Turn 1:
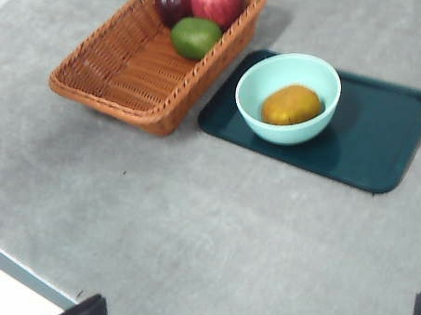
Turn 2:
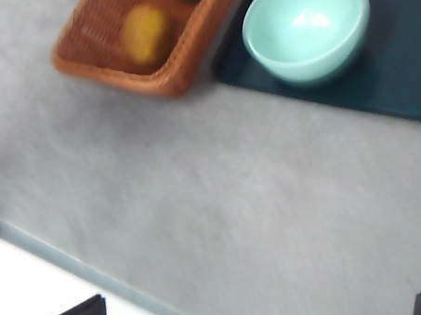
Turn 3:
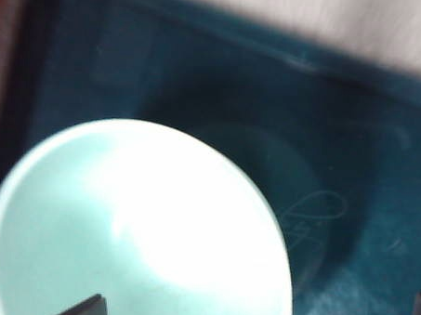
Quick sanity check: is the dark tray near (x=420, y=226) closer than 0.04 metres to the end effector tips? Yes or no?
no
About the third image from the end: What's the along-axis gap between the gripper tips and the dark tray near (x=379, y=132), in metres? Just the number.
0.391
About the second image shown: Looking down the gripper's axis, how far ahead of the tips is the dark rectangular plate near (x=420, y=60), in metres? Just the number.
0.334
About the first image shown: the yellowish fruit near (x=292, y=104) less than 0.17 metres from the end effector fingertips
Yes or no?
no
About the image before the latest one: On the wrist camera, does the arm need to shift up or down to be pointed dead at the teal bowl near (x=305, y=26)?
up
